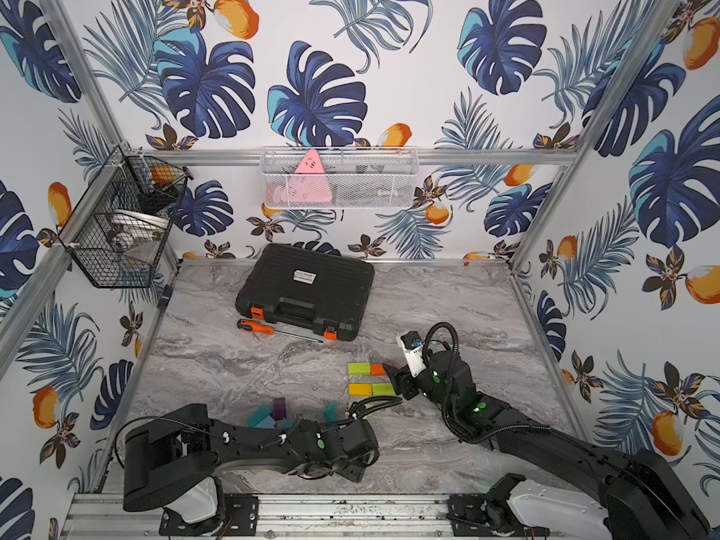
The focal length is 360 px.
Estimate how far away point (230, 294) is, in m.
1.156
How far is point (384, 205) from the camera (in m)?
0.936
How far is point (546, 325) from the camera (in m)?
1.115
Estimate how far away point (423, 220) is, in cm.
114.2
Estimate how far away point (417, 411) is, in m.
0.912
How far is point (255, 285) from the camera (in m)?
1.079
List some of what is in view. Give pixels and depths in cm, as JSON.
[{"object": "black plastic tool case", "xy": [325, 293], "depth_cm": 104.3}, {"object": "orange handled screwdriver", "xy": [244, 325], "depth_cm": 104.4}]
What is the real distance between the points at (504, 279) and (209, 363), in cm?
97.8
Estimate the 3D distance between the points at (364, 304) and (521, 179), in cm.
57.5
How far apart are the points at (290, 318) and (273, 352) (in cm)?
12.1
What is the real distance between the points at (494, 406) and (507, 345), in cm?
47.0
